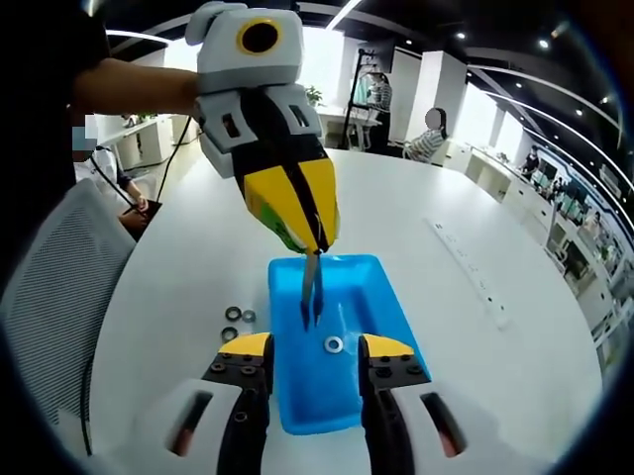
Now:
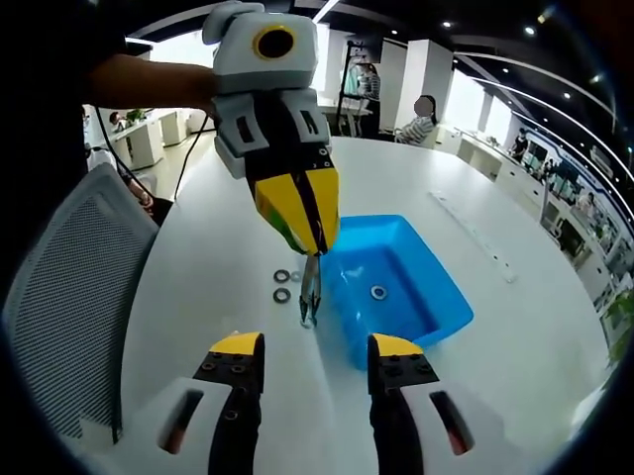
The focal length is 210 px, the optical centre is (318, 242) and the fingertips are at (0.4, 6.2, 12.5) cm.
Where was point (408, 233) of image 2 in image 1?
[379, 275]
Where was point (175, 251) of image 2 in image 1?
[155, 261]
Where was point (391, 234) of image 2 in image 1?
[363, 275]
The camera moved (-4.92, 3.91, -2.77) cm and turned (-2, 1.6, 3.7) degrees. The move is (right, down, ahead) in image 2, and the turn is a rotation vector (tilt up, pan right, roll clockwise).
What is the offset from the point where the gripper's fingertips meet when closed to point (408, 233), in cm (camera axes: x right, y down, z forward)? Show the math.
In image 1: (379, 275)
Lens distortion: too large to triangulate
Depth: about 25.3 cm
Right of the camera: about 11.7 cm
Down from the camera: about -1.2 cm
Offset = (right, down, depth) - fingertips = (11.7, -1.2, 25.3) - (0.4, 6.2, 12.5) = (11.3, -7.4, 12.8) cm
Between the fingers? no
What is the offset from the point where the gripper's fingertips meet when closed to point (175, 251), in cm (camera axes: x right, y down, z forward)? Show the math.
In image 1: (155, 261)
Lens distortion: too large to triangulate
Depth: about 24.8 cm
Right of the camera: about -20.2 cm
Down from the camera: about 1.4 cm
Offset = (right, down, depth) - fingertips = (-20.2, 1.4, 24.8) - (0.4, 6.2, 12.5) = (-20.6, -4.8, 12.3) cm
Between the fingers? no
